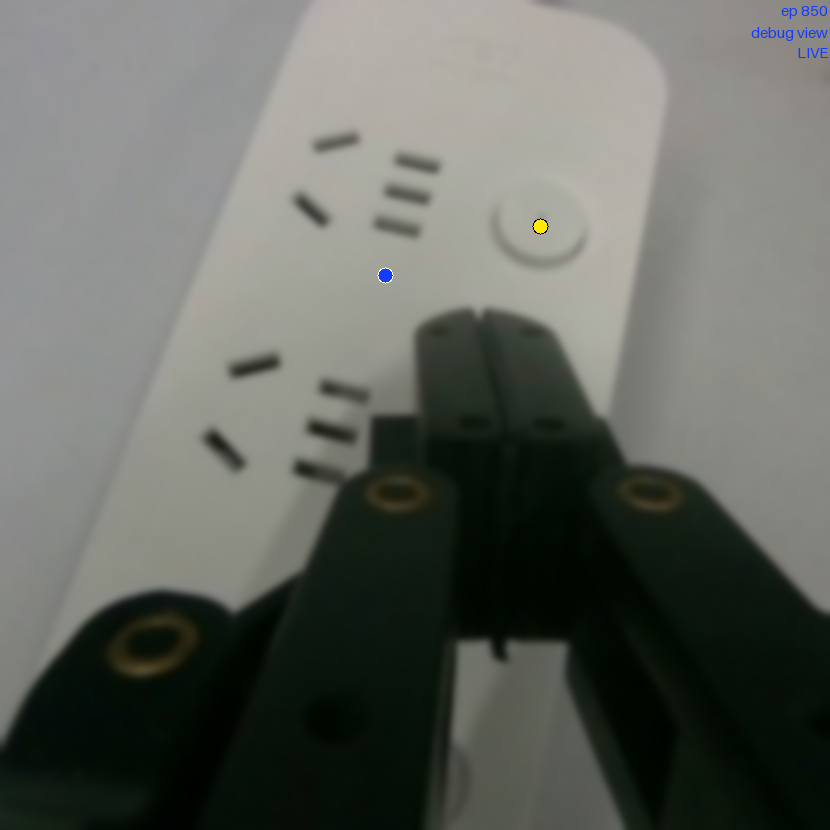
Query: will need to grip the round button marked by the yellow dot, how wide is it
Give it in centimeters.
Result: Roughly 1.5 cm.
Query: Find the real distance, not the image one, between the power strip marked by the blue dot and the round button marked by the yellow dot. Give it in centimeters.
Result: Roughly 2.6 cm.
